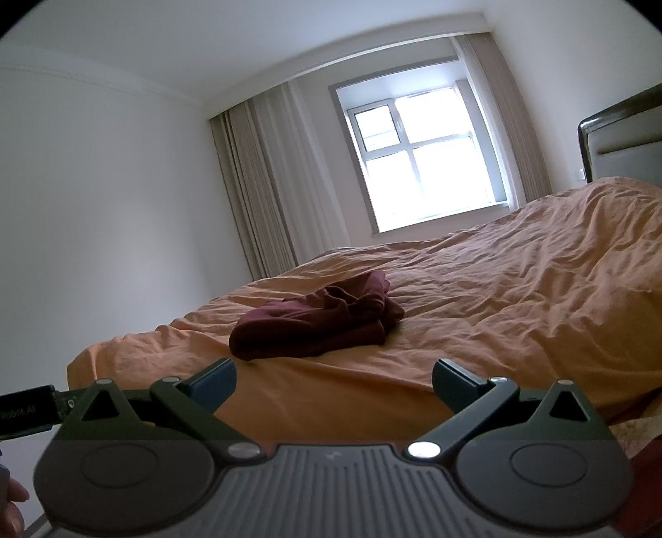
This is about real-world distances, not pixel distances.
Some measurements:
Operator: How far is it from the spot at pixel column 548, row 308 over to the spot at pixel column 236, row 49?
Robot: They're about 305 centimetres apart.
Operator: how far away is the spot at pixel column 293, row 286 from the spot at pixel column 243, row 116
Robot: About 290 centimetres.
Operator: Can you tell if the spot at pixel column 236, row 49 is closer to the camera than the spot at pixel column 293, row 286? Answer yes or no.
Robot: no
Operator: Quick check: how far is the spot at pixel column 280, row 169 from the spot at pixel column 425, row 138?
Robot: Straight line: 172 centimetres.
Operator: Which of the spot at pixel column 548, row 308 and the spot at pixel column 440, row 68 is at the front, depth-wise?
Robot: That would be the spot at pixel column 548, row 308.
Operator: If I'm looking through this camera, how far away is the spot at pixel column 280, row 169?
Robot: Somewhere near 296 centimetres.
